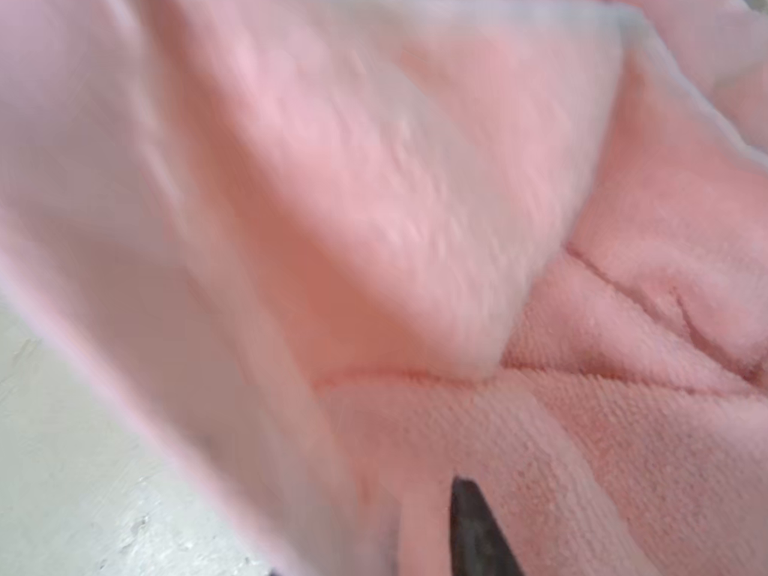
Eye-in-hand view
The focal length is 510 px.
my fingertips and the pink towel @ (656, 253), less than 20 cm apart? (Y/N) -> Y
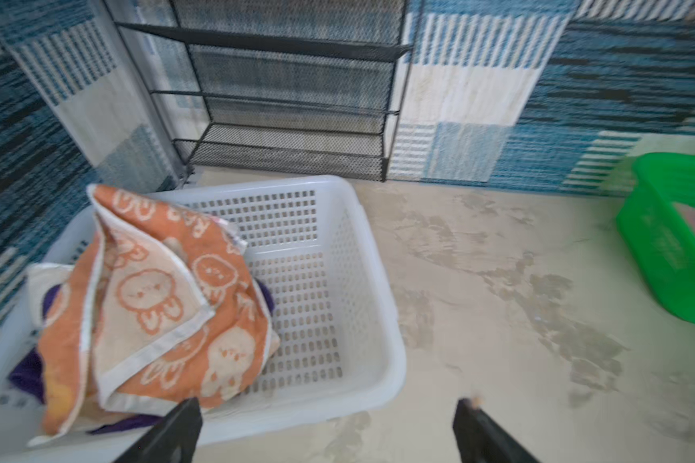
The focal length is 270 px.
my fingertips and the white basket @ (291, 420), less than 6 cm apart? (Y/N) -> N
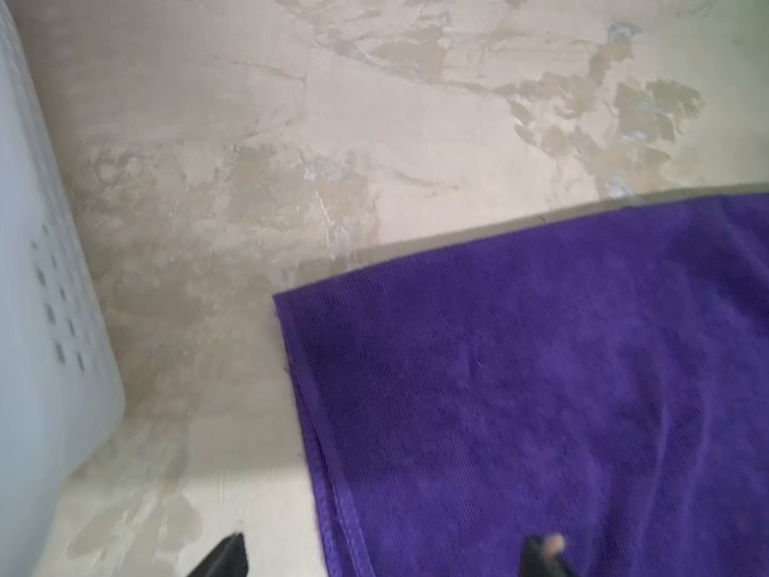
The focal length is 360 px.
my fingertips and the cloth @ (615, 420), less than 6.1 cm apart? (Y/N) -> N
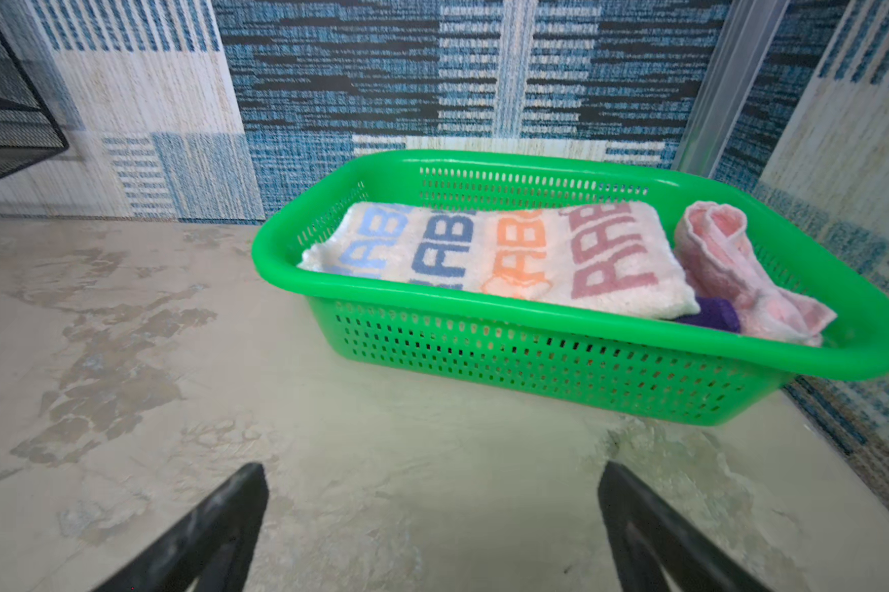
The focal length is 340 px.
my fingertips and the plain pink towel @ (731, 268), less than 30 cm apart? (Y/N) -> Y
